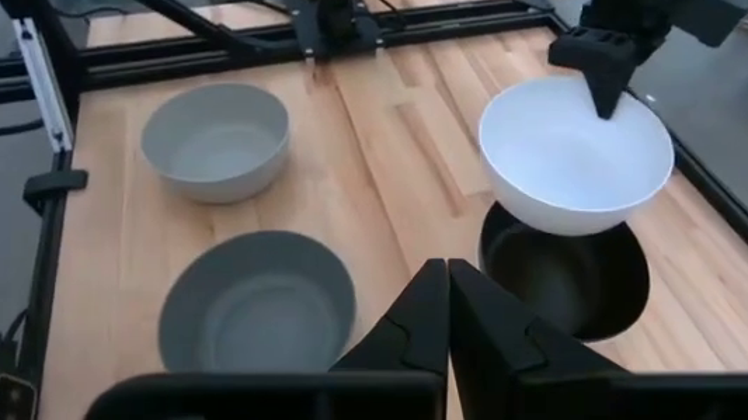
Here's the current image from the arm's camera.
Input: What's the lateral misalignment of the white bowl @ x=576, y=153 relative to the jaws? Reply in plain English.
Output: It's 14.3 cm to the right.
Input: From where this photo was taken, how far away is the white bowl @ x=576, y=153? Reply in plain English.
Output: Roughly 42.5 cm.
